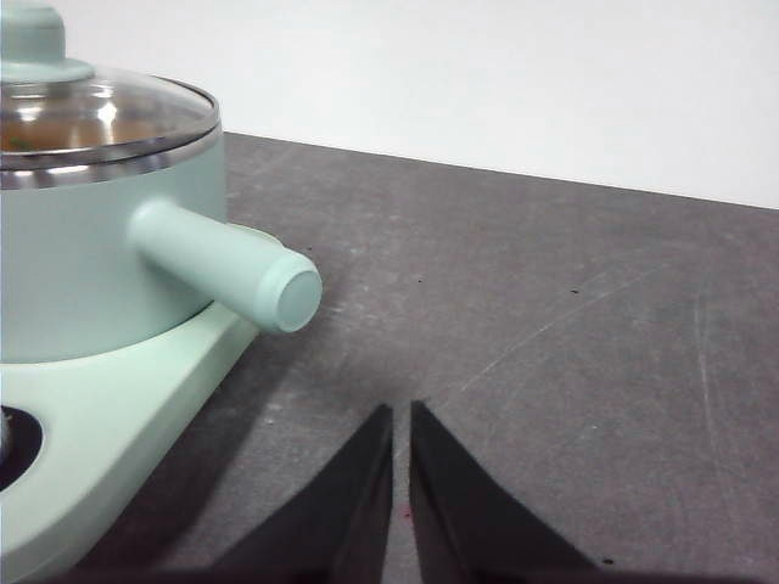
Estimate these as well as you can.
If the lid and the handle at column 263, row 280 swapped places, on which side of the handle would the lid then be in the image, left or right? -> right
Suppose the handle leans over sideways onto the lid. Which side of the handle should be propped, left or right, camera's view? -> left
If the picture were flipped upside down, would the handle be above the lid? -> yes
